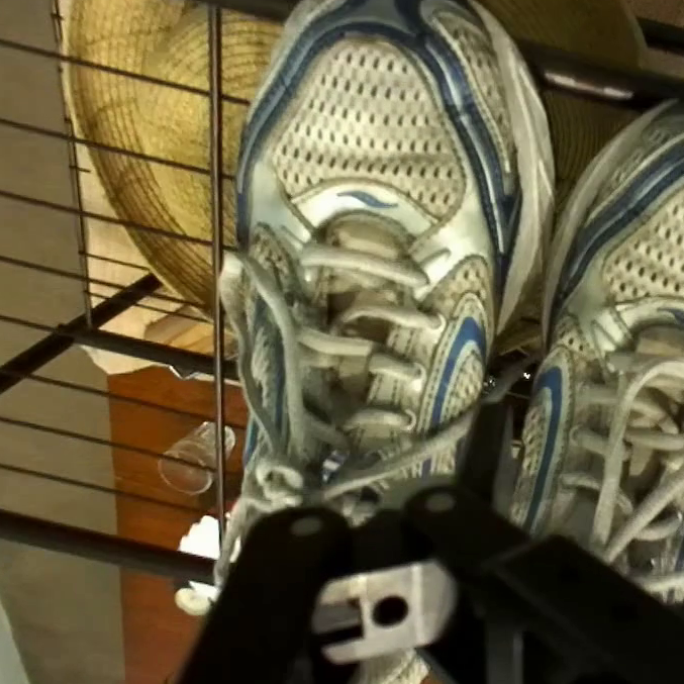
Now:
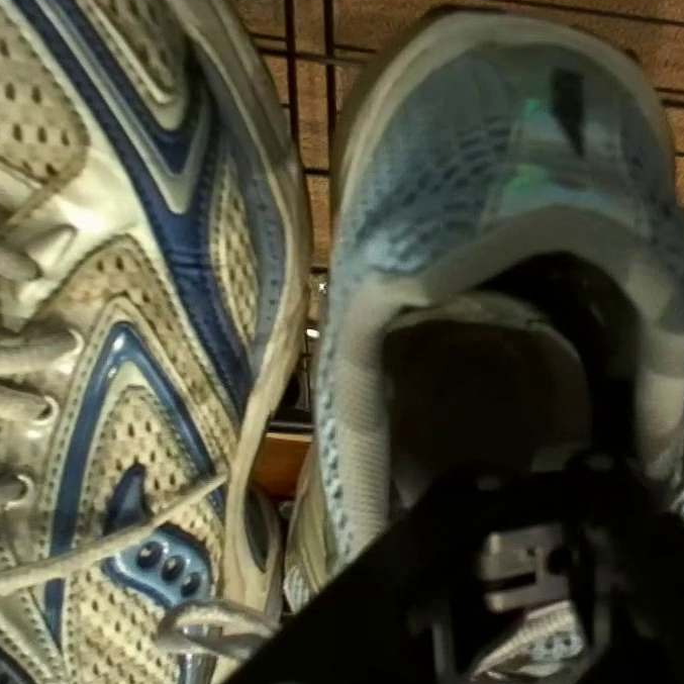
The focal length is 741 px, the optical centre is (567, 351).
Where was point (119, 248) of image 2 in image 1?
out of view
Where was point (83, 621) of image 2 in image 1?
hidden
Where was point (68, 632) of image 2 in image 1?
hidden
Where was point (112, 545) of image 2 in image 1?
out of view
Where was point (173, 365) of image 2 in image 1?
out of view
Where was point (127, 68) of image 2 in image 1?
out of view
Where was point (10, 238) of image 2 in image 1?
out of view
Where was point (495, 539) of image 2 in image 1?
on the gripper
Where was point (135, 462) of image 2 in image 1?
out of view
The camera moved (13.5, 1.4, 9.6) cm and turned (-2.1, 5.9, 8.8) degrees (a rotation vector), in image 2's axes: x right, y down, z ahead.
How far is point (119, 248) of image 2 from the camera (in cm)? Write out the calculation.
Match in image 1: out of view, so can't triangulate
Depth by eye ≈ 15.7 cm
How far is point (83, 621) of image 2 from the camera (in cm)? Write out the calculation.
Match in image 1: hidden, so can't triangulate
Depth by eye ≈ 17.1 cm
